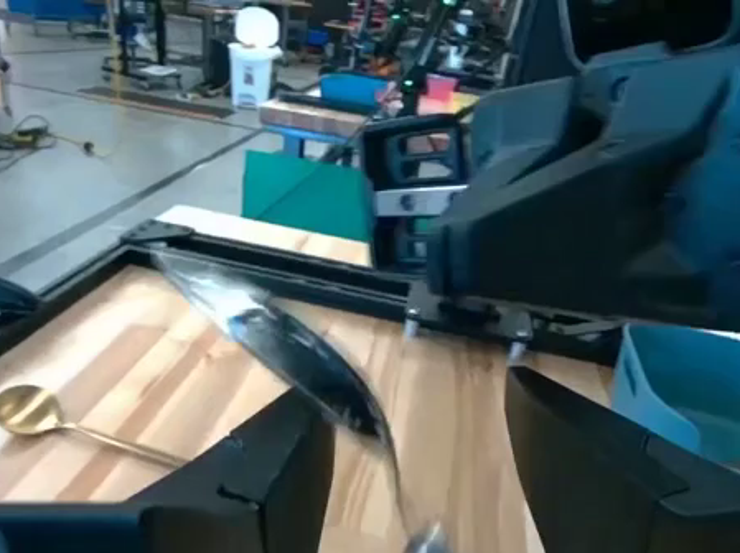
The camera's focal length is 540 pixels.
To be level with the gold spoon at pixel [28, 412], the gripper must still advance 0.213 m.
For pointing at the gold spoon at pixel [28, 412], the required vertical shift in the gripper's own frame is down.
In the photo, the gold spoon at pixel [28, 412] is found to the left of the gripper.
